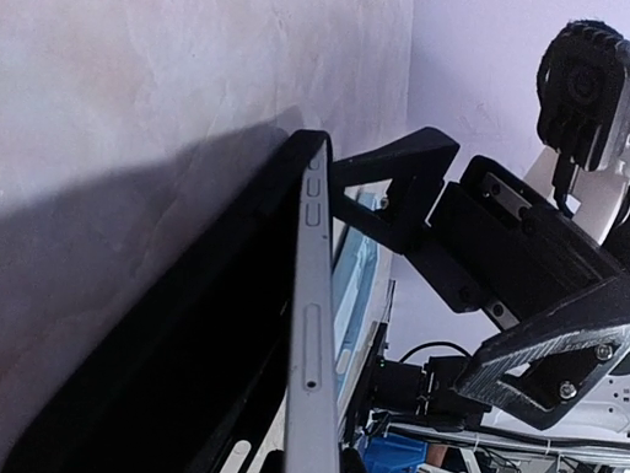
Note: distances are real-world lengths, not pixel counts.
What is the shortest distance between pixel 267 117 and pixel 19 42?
0.09m

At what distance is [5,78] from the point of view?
45 mm

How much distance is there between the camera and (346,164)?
176 mm

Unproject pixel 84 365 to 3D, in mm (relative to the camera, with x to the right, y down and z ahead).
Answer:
(-41, 22, 67)

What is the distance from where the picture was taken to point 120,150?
0.234ft

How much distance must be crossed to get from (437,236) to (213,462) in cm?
16.0

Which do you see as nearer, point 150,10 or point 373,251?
point 150,10

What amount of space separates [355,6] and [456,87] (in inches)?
16.45

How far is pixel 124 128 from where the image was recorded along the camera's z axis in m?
0.07

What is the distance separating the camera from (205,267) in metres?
0.09

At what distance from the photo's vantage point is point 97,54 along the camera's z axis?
61mm

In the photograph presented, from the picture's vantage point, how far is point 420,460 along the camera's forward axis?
723 millimetres

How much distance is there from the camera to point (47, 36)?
50 millimetres

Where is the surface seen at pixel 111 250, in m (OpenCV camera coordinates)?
(-0.037, 0.002, 0.073)

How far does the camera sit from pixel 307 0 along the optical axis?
14.6 cm

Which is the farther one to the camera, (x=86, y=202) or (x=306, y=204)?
(x=306, y=204)

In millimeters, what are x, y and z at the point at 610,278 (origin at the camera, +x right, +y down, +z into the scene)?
(107, 14, 131)

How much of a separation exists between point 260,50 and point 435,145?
0.10 meters

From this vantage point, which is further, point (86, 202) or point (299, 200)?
point (299, 200)

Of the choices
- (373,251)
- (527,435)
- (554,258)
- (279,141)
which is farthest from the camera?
(527,435)

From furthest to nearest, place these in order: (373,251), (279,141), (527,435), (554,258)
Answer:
(527,435) → (373,251) → (554,258) → (279,141)

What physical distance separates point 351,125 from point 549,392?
0.573 ft

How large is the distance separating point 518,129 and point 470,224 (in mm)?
451
